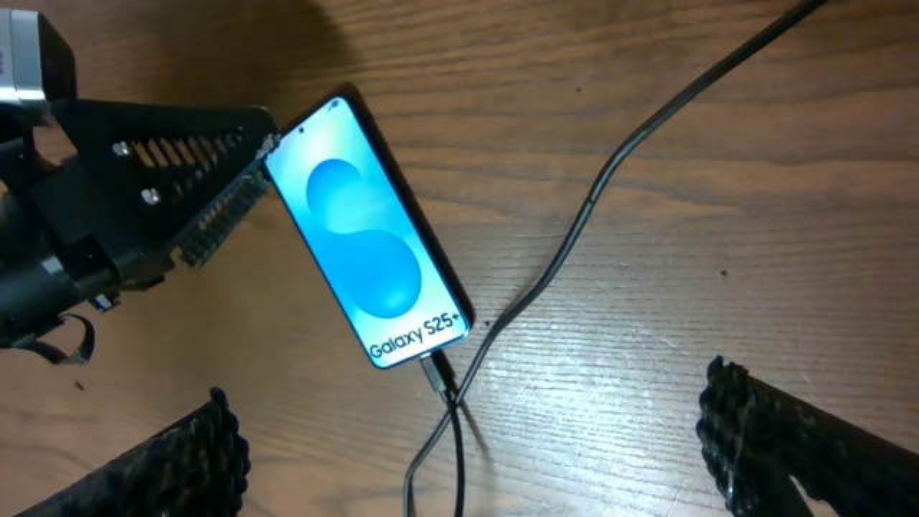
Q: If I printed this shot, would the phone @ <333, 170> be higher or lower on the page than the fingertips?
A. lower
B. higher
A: B.
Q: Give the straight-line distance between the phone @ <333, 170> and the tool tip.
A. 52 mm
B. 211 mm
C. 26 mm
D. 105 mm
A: B.
